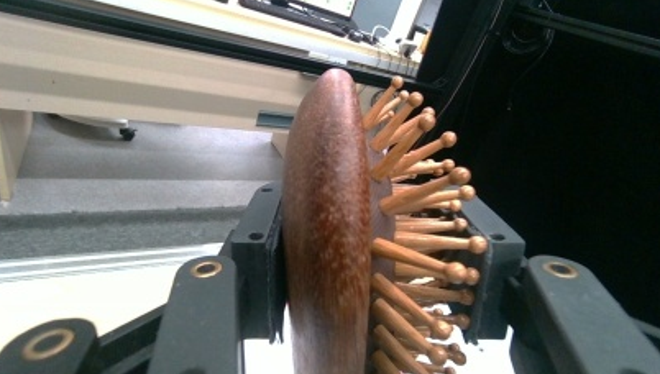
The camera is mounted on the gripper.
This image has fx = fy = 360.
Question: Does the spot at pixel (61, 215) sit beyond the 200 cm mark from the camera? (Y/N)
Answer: N

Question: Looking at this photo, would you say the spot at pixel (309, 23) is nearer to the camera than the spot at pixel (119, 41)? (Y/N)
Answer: N

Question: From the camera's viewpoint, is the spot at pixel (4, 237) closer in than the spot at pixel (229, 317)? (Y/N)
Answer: N

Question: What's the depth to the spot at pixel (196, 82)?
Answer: 120 cm

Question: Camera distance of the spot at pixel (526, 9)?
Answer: 114 cm

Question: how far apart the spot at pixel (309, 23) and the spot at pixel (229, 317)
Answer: 148 cm

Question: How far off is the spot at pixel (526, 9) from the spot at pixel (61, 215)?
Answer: 166 cm

